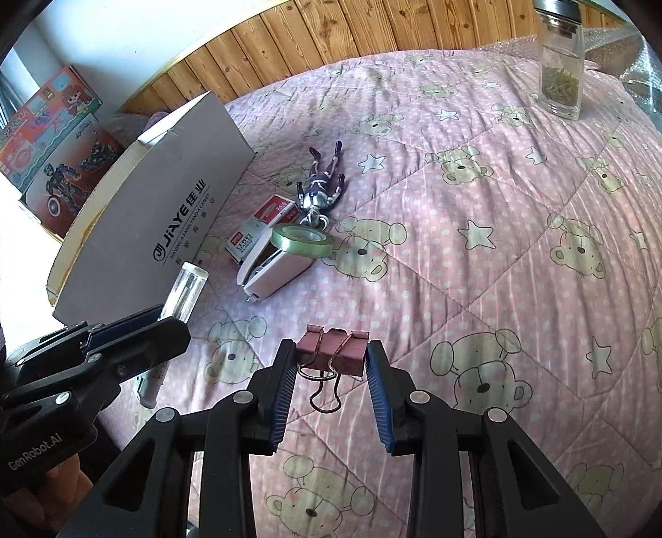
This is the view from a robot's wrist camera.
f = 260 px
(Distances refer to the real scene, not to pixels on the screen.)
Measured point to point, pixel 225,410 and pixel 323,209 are 19.2 centimeters apart.
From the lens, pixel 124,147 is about 71.0 centimeters away.
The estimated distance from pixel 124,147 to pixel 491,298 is 117.6 centimeters.
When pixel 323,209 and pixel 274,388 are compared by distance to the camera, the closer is pixel 274,388.
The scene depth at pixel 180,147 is 22.6 centimeters.
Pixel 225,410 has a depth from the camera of 6.8 centimeters.
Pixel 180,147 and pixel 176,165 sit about 2.2 centimeters from each other.
